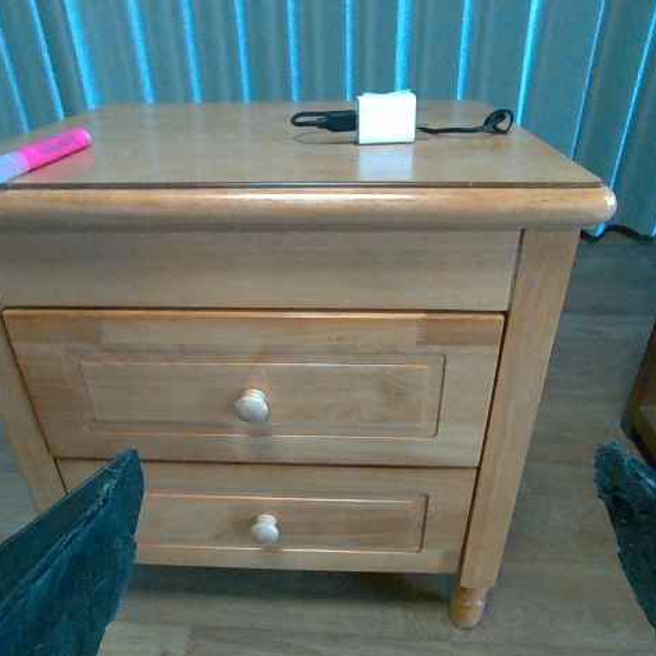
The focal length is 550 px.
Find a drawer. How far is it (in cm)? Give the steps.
Pixel: (361, 389)
Edge pixels: (27, 385), (490, 390)
Apparent size = √((490 - 27)² + (390 - 385)²) = 463 px
Actual size ≈ 36.6 cm
Depth = focal length × actual size / apparent size = 550 × 36.6 / 463 = 43.5 cm
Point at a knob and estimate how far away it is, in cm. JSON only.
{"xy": [253, 409], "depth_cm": 42.3}
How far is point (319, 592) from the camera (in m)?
0.657
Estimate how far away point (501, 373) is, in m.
0.415
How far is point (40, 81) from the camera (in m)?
1.474
